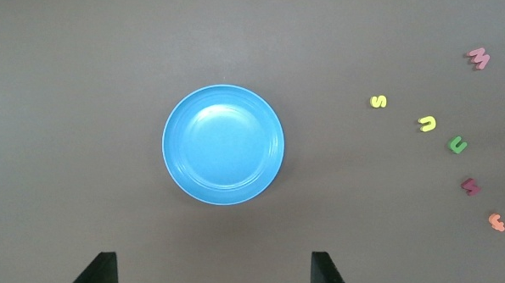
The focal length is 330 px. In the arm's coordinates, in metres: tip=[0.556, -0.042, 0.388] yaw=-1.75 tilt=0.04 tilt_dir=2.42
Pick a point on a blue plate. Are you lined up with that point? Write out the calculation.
Blue plate: at (222, 140)
Spot straight below the gripper: (234, 144)
Error right in the image ≈ -0.019 m
Error up in the image ≈ 0.007 m
Image right, in the arm's axes = (cos(yaw), sin(yaw)) = (cos(-1.75), sin(-1.75)) = (-0.178, -0.984)
Image up, in the arm's axes = (-sin(yaw), cos(yaw)) = (0.984, -0.178)
Move = error right * image right + error up * image up = -0.019 * (-0.178, -0.984) + 0.007 * (0.984, -0.178) = (0.010, 0.017) m
New position = tip + move = (0.556, -0.042) + (0.010, 0.017) = (0.566, -0.025) m
Length of the move = sqrt(0.010^2 + 0.017^2) = 0.01972 m
Lined up (within 0.02 m)? 0.01972 < 0.02, so yes
